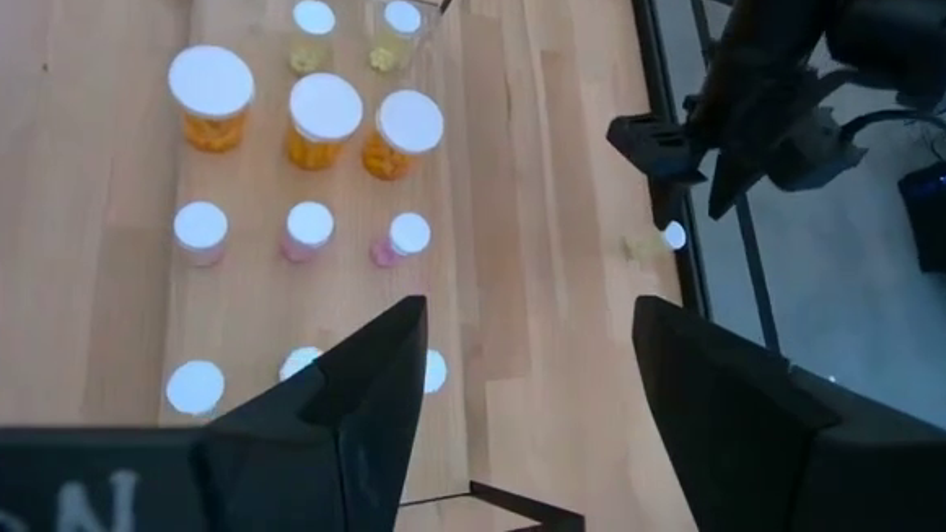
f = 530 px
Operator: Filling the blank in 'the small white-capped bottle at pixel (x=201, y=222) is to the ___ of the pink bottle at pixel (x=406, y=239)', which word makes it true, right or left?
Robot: Left.
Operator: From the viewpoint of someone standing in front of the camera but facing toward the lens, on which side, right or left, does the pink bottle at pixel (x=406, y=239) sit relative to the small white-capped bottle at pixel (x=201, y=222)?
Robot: Left.
